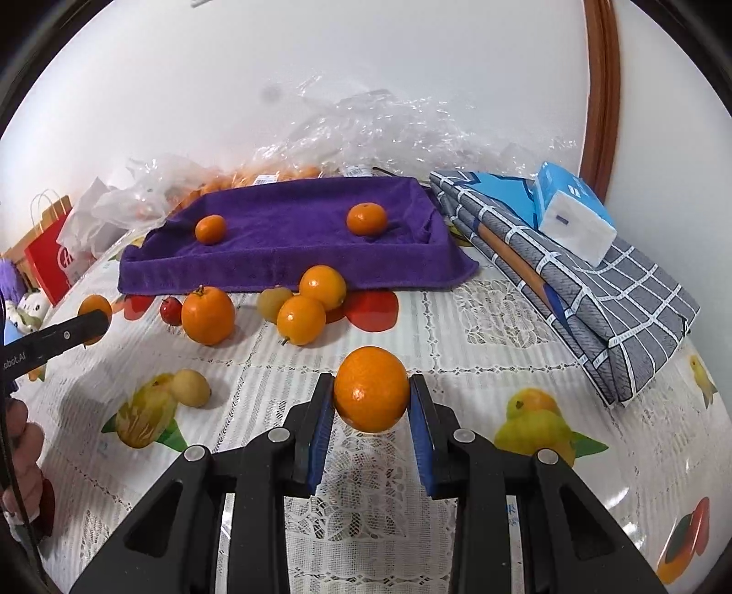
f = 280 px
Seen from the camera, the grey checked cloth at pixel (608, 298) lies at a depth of 18.4 cm.
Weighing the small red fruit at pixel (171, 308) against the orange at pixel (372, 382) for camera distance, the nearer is the orange.
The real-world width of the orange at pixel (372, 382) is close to 3.2 cm.
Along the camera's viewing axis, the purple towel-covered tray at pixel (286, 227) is 31.4 cm out.
